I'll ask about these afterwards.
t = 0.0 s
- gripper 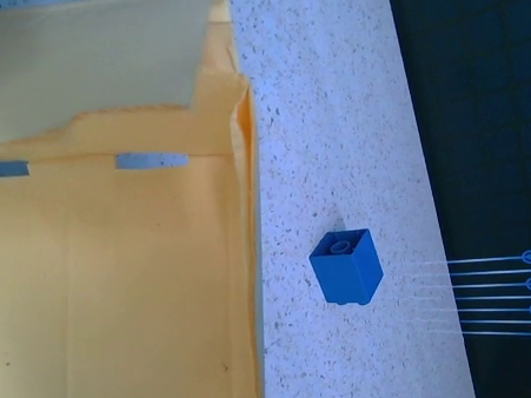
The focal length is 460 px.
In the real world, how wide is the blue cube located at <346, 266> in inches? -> 1.7
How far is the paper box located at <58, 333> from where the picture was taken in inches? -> 5.6
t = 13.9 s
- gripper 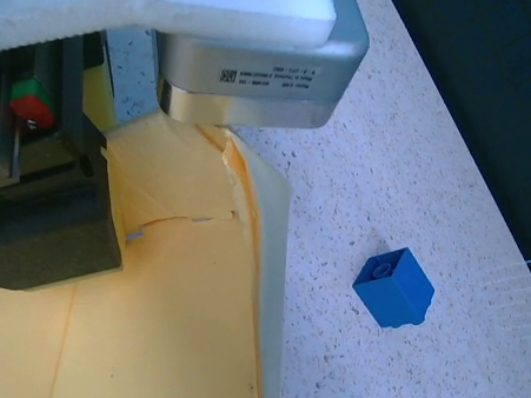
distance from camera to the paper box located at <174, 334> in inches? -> 5.2
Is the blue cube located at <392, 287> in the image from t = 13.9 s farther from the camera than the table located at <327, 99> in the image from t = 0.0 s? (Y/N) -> N.
